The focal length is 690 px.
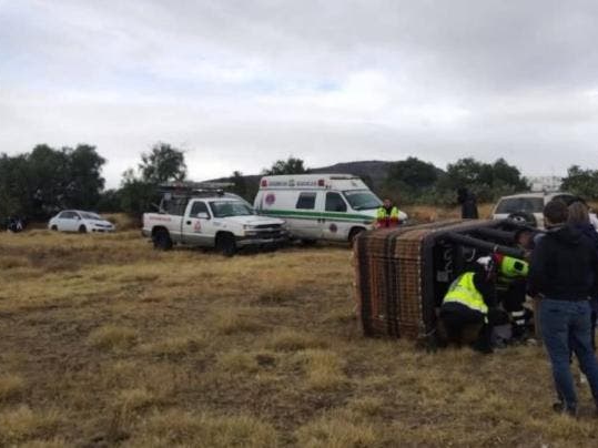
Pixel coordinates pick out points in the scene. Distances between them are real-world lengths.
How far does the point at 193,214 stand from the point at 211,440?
15134mm

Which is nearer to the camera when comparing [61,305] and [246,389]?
[246,389]

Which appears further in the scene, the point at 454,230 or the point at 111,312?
the point at 111,312

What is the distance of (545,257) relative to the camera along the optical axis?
4556 millimetres

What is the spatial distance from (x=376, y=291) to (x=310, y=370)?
136 cm

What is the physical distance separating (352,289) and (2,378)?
603cm

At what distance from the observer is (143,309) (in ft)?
32.8

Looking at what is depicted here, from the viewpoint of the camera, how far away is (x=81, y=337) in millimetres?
8322

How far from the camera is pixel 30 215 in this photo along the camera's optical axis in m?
58.2

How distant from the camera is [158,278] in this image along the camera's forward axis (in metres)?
13.9

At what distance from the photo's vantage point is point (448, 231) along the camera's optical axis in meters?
6.95

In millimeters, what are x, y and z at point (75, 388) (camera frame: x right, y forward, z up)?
(-1914, 6087, -1420)

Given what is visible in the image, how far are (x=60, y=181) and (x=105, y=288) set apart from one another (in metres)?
51.0

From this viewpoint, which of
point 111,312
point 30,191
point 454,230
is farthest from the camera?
point 30,191

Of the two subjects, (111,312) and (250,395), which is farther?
(111,312)

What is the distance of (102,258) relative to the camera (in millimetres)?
19166

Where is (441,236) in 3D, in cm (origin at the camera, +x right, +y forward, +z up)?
(142, 682, -13)

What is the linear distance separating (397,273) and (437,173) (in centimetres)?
6771

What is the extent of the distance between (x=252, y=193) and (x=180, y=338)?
32.2 m

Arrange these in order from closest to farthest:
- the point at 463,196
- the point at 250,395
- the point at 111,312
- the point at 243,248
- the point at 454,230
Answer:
the point at 250,395, the point at 454,230, the point at 111,312, the point at 463,196, the point at 243,248

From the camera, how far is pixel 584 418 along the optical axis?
15.4ft

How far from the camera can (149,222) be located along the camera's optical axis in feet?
67.6

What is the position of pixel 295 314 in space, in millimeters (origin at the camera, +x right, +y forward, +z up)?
(-41, 9308, -1219)
